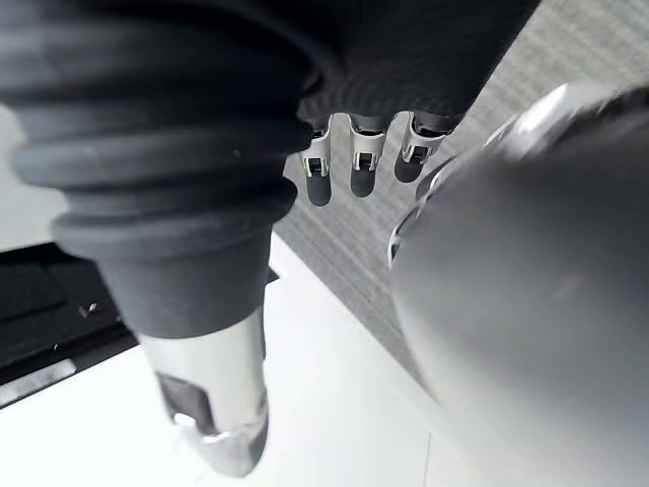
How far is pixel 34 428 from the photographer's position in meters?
0.27

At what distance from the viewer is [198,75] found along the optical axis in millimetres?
48

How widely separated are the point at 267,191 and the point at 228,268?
0.02 metres

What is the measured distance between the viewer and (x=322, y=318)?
670 millimetres

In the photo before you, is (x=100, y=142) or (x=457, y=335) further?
(x=457, y=335)

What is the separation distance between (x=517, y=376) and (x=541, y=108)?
0.11 metres

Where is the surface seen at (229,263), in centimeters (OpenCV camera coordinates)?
(-1.8, 0.2, 6.5)

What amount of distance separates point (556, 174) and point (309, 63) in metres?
0.09

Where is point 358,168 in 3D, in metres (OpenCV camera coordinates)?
(0.024, -0.050, 0.178)

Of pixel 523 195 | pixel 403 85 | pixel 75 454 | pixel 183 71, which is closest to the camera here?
pixel 183 71

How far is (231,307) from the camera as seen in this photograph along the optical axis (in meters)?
0.07

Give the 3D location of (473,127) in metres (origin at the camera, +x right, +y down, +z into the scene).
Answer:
(0.288, -0.235, 0.567)

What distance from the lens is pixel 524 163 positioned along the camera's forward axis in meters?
0.11

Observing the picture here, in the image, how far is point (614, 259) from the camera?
0.284ft

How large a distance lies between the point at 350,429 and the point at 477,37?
1.773ft

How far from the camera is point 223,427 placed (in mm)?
80

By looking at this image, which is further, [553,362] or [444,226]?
[444,226]

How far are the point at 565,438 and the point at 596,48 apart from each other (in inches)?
26.19

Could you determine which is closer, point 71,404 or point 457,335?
point 457,335

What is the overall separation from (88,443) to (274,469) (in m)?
0.20

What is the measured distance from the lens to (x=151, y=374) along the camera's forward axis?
14.48 inches

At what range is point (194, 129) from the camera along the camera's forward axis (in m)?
0.05

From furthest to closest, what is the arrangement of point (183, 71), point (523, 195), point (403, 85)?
point (523, 195)
point (403, 85)
point (183, 71)
